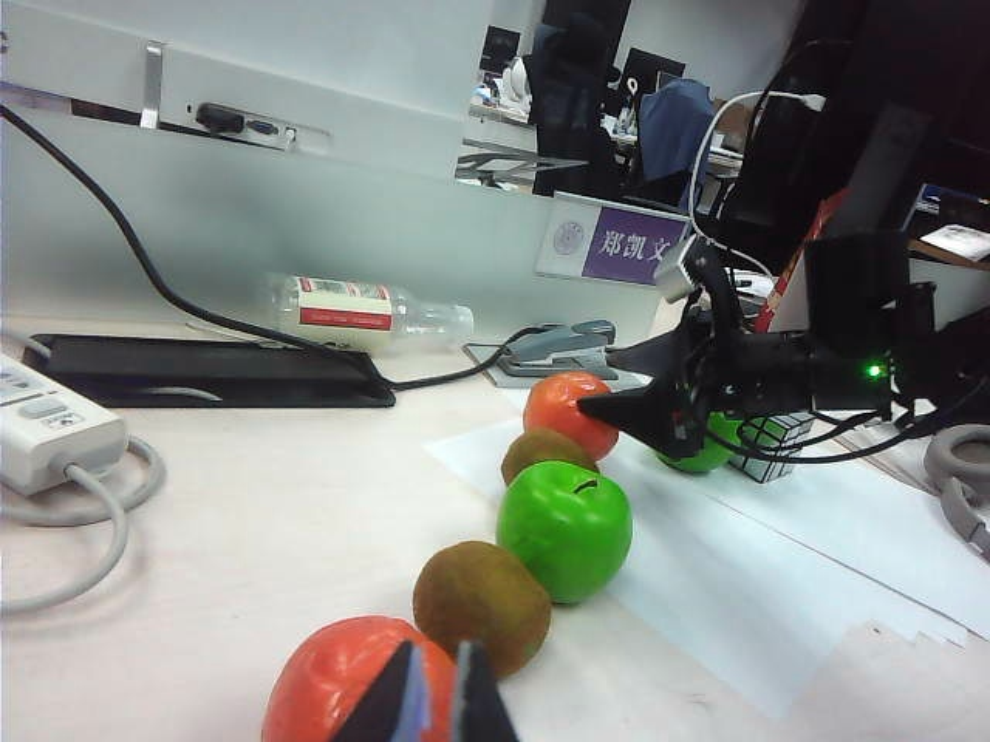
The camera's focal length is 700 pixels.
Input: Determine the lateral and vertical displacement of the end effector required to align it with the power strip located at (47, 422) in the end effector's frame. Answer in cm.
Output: left: 24.5 cm, then down: 13.1 cm
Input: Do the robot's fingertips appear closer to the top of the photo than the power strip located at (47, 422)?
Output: no
